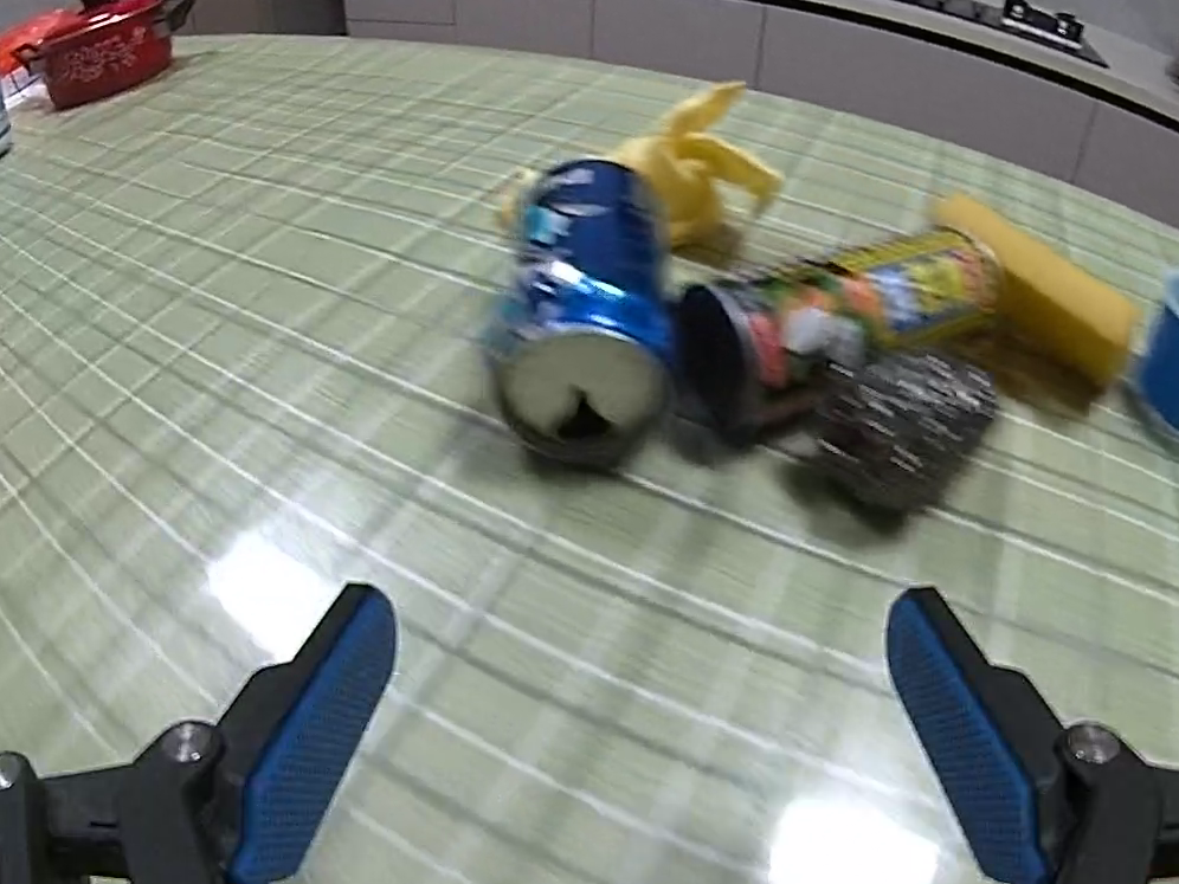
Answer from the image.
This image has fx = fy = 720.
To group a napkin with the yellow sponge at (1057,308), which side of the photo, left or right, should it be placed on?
right
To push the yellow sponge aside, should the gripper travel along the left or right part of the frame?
right
